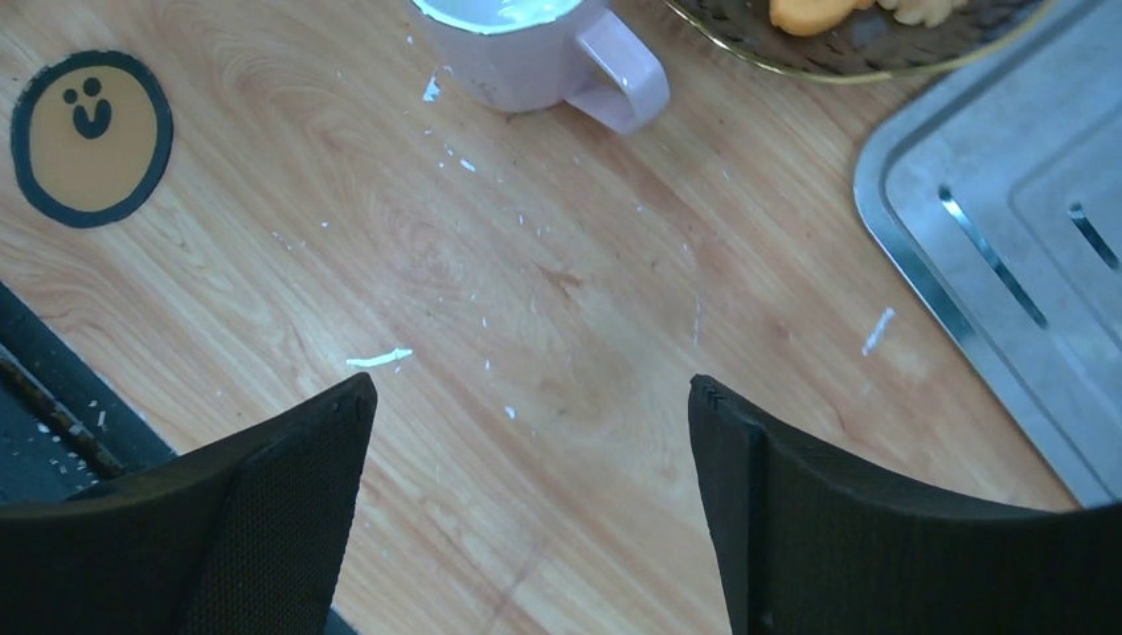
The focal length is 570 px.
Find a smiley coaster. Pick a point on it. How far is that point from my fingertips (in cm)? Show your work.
Where the fingertips would meet: pixel (532, 389), depth ≈ 14.9 cm
Smiley coaster: pixel (91, 115), depth ≈ 28.9 cm
Ahead = object depth − fingertip depth = 28.9 − 14.9 = 14.0 cm
Right of the fingertips ≈ -23.2 cm
Down from the fingertips ≈ -12.1 cm
Straight-line distance = √(ahead² + right² + down²) = √(14.0² + (-23.2)² + (-12.1)²) = 29.7 cm
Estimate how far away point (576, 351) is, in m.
0.28
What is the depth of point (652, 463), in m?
0.28
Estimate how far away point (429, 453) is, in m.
0.29
